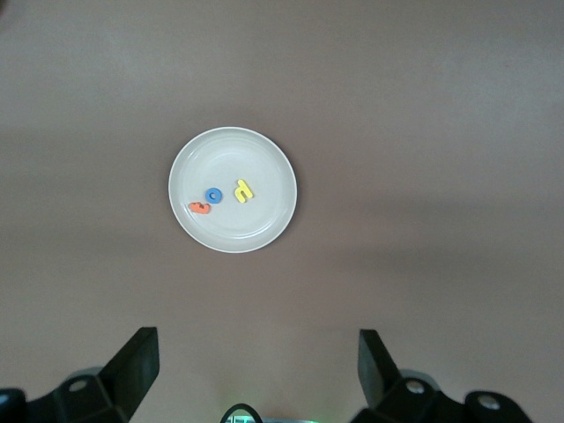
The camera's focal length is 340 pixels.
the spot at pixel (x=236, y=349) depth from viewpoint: 63.1 centimeters
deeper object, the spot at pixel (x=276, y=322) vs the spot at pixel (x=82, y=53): the spot at pixel (x=276, y=322)
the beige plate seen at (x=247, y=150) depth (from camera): 52.8 centimeters
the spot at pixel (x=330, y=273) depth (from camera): 58.8 centimeters
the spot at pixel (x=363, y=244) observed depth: 57.3 centimeters
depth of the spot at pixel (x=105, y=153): 53.9 centimeters
